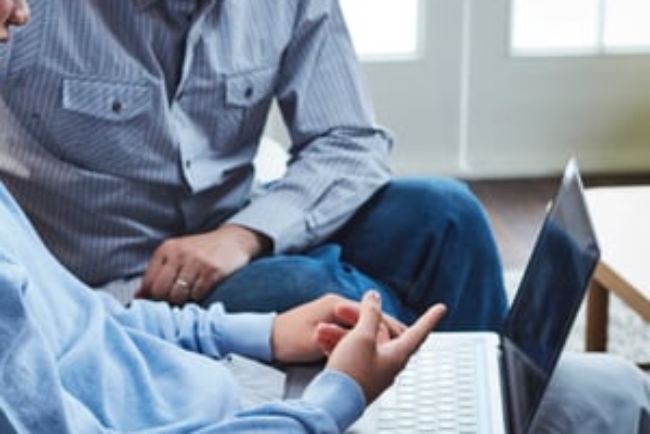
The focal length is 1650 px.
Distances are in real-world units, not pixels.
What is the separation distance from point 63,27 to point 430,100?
93.3 inches

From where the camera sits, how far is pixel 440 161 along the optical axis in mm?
4413

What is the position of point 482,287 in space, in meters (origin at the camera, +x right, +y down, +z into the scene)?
(0.20, 0.09, 2.16)

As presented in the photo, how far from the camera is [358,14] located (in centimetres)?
428

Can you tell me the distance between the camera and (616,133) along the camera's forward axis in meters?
4.48

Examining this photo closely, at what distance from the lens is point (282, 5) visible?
227cm

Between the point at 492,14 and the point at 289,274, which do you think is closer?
the point at 289,274

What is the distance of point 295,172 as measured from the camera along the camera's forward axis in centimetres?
223

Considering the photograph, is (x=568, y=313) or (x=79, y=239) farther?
(x=79, y=239)

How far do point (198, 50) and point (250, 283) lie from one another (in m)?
0.34

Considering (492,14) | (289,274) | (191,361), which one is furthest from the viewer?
(492,14)

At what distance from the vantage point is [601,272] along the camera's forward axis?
2489 millimetres

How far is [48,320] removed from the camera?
144 cm

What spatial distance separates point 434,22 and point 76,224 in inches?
91.9

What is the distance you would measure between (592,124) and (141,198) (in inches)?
99.4

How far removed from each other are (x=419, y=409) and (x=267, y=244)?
0.55 meters

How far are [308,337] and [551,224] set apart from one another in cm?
29

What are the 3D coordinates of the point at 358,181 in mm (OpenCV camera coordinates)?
(45, -48, 2221)

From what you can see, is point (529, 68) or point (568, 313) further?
point (529, 68)

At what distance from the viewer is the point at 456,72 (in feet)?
14.3

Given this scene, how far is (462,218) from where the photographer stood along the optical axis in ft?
7.09

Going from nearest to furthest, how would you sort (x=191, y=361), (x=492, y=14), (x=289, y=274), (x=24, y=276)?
(x=24, y=276)
(x=191, y=361)
(x=289, y=274)
(x=492, y=14)

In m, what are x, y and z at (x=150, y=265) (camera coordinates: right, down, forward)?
(-0.22, 0.06, 2.05)
